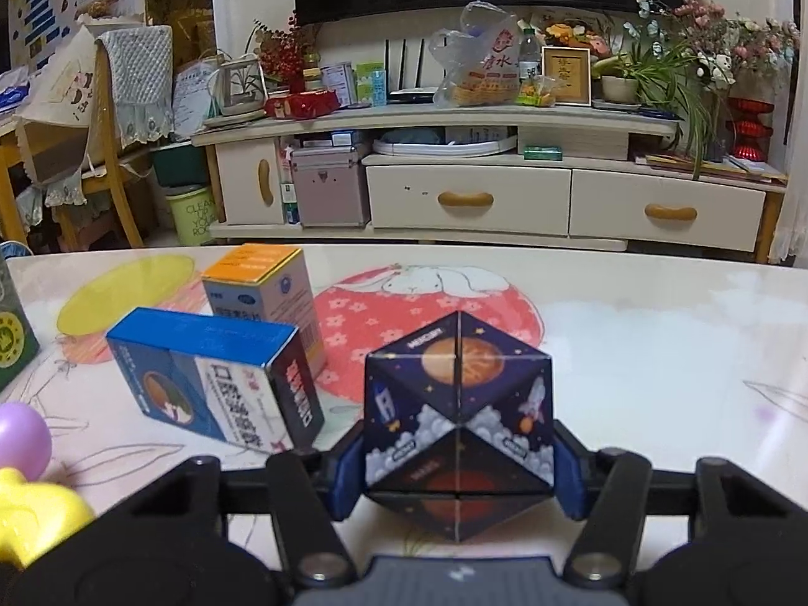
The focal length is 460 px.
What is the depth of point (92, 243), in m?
1.461
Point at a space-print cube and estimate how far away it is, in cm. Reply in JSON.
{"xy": [458, 433], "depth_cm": 10.5}
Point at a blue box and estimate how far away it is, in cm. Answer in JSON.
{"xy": [215, 377], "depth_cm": 15.0}
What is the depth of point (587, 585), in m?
0.053
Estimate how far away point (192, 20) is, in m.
1.214
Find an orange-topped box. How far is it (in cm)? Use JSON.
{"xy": [265, 290], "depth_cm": 16.5}
